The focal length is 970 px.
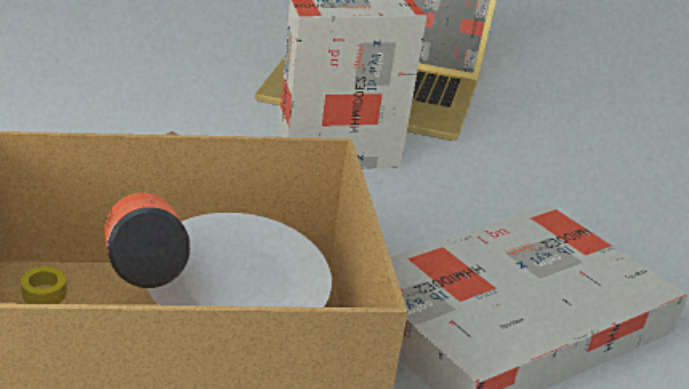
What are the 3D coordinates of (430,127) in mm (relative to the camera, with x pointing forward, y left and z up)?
(1463, -124, 98)

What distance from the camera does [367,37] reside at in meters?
1.254

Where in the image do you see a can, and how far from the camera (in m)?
[146, 240], 0.848 m

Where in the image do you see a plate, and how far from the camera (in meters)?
(247,266), 0.996 meters

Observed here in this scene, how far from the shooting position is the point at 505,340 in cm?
99.2

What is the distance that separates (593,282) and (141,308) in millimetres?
538

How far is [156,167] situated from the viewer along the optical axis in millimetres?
1043

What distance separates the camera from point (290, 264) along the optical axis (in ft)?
3.294

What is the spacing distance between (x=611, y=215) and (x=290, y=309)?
65.9 cm

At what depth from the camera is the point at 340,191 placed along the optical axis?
109.6 centimetres

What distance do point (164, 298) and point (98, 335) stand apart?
5.70 inches

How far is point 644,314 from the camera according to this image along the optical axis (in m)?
1.061

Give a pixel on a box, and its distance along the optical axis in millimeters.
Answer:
(524,309), 1039 millimeters

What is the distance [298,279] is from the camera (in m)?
0.987

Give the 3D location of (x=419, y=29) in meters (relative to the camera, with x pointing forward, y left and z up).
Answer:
(1.267, -0.093, 0.209)

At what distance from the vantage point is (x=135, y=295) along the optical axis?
1.056 meters
